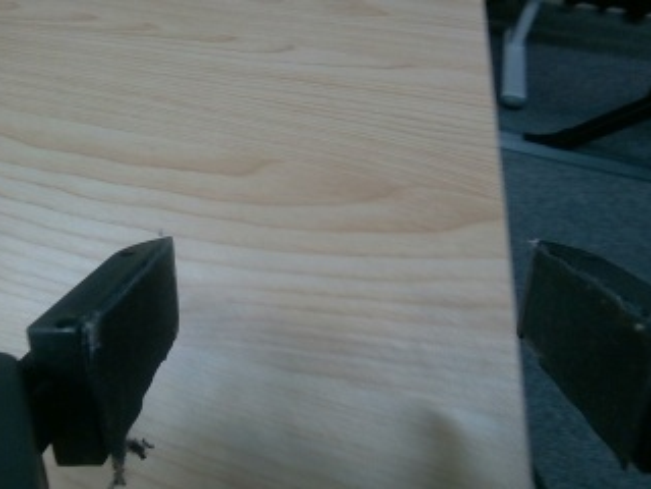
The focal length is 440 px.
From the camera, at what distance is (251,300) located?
0.448 ft

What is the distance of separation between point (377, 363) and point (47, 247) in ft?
0.37

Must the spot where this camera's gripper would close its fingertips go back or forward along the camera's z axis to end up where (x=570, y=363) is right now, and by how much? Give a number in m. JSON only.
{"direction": "back", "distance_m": 0.031}

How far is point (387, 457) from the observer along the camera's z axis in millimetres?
111

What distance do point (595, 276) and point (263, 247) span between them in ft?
0.33

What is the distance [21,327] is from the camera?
123 millimetres

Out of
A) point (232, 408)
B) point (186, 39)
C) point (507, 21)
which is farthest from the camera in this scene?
point (507, 21)

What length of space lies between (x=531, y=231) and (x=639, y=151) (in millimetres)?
493

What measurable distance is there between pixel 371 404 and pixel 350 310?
29 millimetres

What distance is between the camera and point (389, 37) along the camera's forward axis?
26.1 centimetres

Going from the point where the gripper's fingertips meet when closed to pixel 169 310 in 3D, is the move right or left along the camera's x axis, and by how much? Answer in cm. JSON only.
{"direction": "left", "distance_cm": 3.6}

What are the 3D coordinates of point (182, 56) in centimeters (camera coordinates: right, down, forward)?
(-7.5, -9.9, 22.8)

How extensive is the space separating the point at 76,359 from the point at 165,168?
12.3 cm

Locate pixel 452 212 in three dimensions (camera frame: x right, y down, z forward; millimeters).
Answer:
(48, -12, 171)

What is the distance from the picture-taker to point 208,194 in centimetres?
16.4

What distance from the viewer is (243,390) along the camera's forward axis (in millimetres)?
118

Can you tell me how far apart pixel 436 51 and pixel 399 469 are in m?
0.22

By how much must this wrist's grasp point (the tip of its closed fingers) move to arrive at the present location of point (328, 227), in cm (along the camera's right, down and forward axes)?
(-0.2, -1.3, 4.7)

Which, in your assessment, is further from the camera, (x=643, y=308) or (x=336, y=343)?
(x=336, y=343)

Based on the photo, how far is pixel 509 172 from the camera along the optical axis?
1159 mm

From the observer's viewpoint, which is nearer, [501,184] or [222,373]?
[222,373]

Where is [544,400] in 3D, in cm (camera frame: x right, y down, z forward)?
(37.5, 26.8, 77.5)

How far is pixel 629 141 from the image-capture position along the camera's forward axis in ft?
4.16

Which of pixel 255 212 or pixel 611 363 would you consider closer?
pixel 611 363

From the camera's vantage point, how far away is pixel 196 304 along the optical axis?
0.13 metres

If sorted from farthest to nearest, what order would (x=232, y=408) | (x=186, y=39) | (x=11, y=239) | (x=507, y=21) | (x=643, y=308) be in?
(x=507, y=21), (x=186, y=39), (x=11, y=239), (x=232, y=408), (x=643, y=308)

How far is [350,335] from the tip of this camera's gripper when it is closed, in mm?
29
